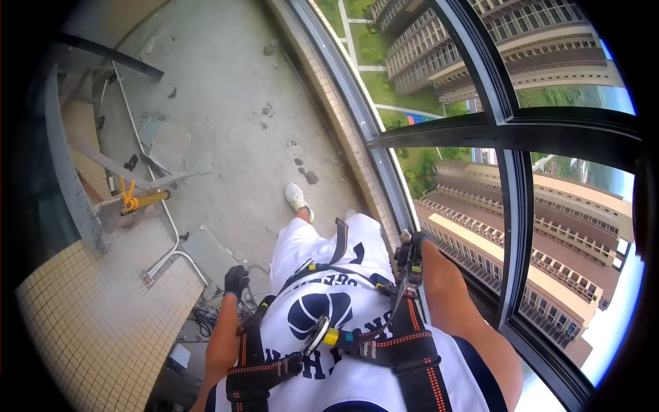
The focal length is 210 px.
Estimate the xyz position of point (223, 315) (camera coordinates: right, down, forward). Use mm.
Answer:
(-286, 297, 477)

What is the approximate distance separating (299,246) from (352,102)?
2.737 ft

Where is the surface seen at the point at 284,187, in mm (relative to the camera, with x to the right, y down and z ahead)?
(-277, -137, 1353)

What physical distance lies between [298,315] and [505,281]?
557 mm

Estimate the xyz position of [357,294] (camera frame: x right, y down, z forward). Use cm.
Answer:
(5.3, 14.6, 33.6)

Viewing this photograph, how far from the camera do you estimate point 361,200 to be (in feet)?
4.700

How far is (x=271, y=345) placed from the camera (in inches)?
9.24

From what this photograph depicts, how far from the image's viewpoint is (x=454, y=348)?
0.169 metres

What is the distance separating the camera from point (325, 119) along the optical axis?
126.3 centimetres

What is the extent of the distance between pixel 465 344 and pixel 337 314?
0.190 meters

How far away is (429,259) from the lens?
525mm

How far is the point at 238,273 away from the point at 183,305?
953mm

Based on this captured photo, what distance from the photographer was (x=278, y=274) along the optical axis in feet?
1.882

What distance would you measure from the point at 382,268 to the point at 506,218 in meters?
0.361

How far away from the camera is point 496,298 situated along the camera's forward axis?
1.833 feet

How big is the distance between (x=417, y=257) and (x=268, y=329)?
1.930ft

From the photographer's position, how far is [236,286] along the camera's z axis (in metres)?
0.622

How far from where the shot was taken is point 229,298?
55.0cm
